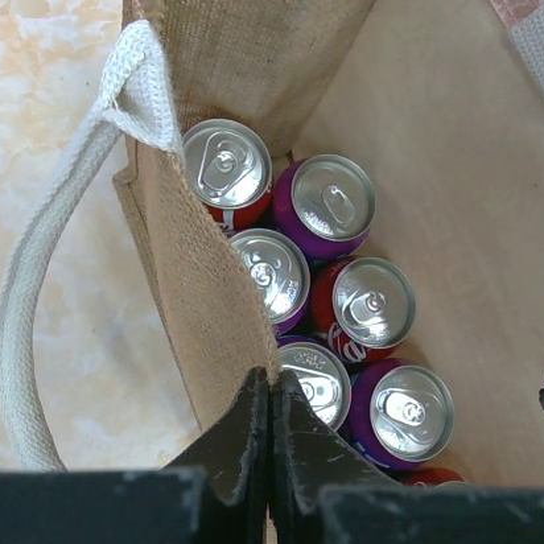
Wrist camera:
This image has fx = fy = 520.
What's the left-right separation from the fingertips to the red Coke can near (362, 296)?
4.9 cm to the right
Q: how far are the fingertips from the beverage near (227, 157)?
17.5 cm
What about the pale strap handle near (134, 104), within 4 cm of the jaw tips? (Y/N)
N
